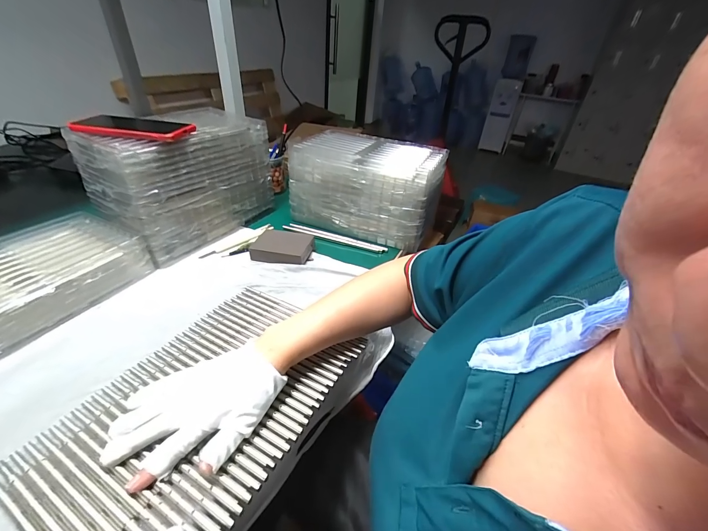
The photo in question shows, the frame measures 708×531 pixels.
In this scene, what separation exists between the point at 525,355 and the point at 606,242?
9.3 centimetres

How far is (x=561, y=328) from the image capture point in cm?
18.9

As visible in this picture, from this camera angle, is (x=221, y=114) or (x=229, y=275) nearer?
(x=229, y=275)

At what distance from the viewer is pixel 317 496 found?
0.428 metres

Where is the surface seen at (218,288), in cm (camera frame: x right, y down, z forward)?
(-21.4, 3.6, 50.8)

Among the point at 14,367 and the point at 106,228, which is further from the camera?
the point at 106,228

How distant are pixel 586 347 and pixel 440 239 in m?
1.710

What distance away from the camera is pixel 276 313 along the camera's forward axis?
461 mm

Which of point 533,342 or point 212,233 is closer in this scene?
point 533,342

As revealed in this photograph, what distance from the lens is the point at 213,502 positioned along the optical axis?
0.277 m

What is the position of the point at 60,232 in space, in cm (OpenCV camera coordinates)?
(-45.8, -5.2, 50.3)

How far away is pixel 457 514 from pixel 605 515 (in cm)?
8.1

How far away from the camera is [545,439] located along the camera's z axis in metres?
0.176

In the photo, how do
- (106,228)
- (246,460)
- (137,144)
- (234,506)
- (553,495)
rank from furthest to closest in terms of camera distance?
(106,228), (137,144), (246,460), (234,506), (553,495)

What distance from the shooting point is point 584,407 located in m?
0.166

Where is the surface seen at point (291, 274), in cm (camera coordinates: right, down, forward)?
(-10.4, 1.4, 53.8)

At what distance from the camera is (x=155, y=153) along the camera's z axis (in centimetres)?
46.6

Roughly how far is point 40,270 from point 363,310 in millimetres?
435

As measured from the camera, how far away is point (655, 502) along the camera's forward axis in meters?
0.130

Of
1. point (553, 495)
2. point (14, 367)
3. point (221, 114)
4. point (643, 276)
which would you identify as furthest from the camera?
point (221, 114)

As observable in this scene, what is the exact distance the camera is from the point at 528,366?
19.5 cm

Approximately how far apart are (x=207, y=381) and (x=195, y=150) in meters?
0.367

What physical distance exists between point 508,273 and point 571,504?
15.0cm
